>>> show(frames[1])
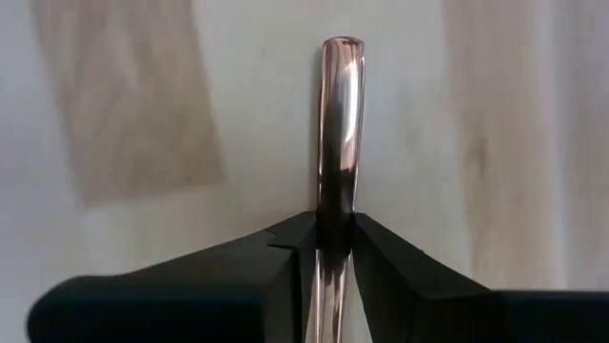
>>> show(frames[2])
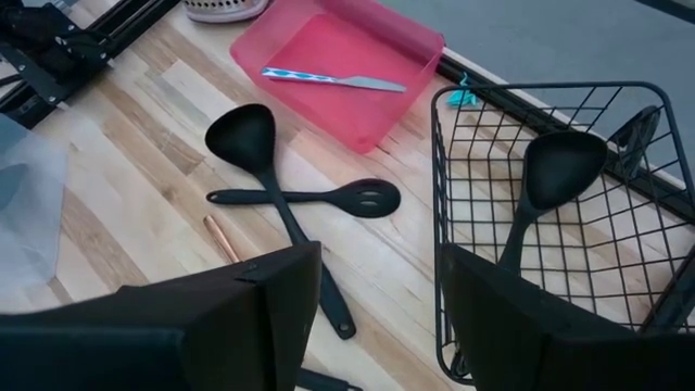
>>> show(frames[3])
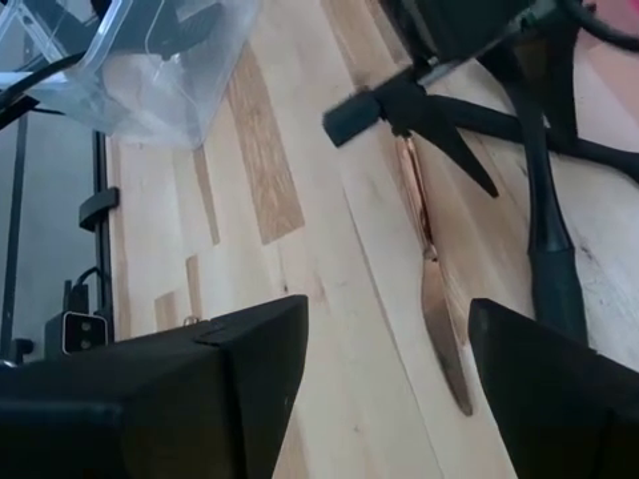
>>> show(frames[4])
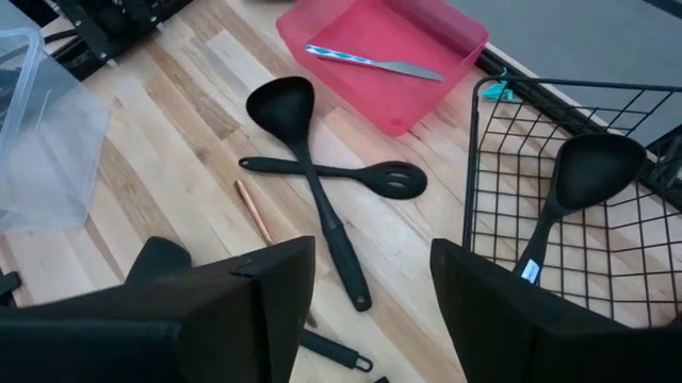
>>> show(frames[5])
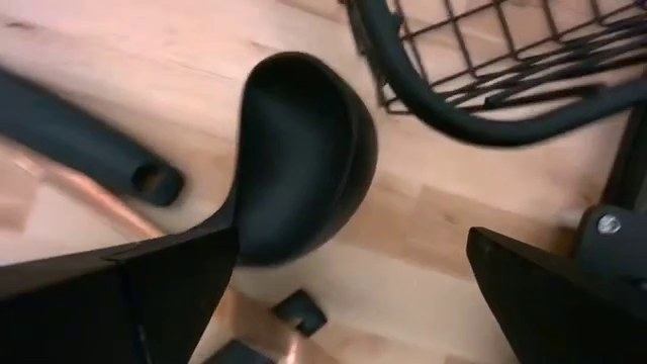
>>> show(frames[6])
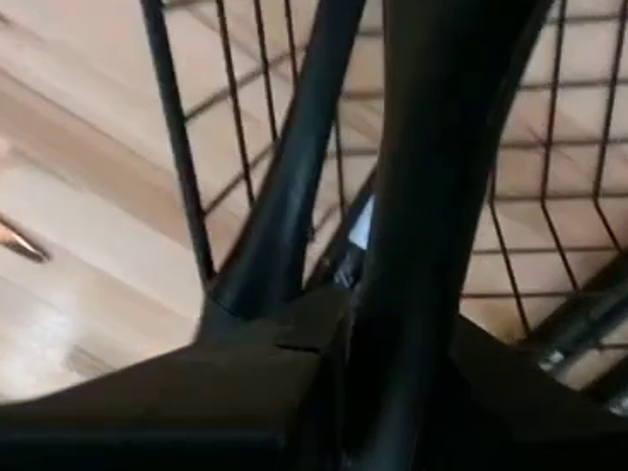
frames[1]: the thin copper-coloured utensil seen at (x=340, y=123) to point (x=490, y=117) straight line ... 5.7 cm.
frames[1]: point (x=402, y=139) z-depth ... 10.7 cm.
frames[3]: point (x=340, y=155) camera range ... 39.5 cm.
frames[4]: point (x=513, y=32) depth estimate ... 147.5 cm.
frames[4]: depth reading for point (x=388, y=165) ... 46.3 cm.
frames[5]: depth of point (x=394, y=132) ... 17.1 cm.
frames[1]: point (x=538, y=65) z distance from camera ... 11.2 cm.
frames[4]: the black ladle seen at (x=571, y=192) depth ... 40.1 cm.
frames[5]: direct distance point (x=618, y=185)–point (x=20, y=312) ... 23.4 cm.
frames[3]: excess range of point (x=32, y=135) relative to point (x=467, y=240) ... 200.9 cm.
